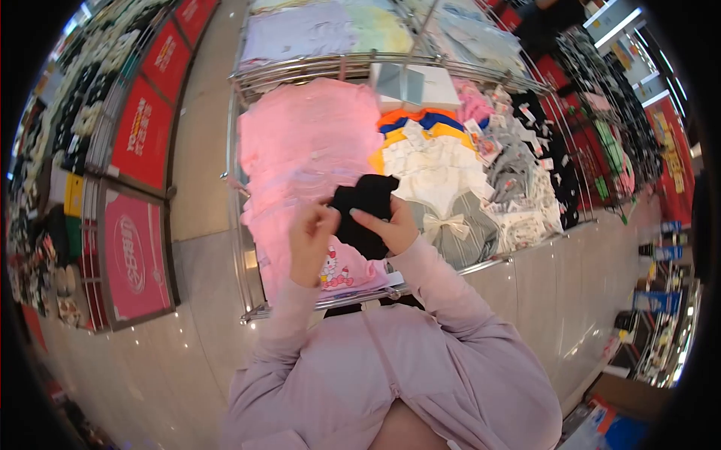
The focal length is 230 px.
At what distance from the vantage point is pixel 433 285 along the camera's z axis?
31.9cm

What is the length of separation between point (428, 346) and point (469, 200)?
1.744 ft

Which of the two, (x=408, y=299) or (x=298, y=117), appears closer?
(x=408, y=299)

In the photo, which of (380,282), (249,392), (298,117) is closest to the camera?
(249,392)

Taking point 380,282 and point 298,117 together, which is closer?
point 380,282

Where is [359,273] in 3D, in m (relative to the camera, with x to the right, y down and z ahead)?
(-0.001, 0.124, 0.606)

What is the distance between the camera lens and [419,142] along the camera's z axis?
0.683 m

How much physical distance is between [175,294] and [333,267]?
4.509 feet

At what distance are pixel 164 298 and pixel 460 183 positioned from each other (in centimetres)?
168.3

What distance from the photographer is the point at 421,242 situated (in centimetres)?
31.3

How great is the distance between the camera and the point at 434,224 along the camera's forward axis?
666mm

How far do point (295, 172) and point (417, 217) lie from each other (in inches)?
14.67

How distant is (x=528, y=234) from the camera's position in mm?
662

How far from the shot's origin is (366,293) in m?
0.583

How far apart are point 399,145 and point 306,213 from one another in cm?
45.8

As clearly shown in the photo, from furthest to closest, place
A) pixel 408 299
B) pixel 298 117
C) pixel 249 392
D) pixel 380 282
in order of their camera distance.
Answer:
pixel 298 117 → pixel 380 282 → pixel 408 299 → pixel 249 392

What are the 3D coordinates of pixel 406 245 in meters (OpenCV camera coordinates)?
(0.062, 0.026, 0.306)

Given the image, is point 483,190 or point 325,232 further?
point 483,190

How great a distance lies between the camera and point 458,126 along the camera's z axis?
28.51 inches

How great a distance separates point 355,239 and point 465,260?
0.434 metres

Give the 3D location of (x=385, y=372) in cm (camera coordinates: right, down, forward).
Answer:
(3.2, 18.0, 24.2)

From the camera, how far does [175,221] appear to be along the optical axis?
1.289m

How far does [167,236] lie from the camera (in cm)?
114.3
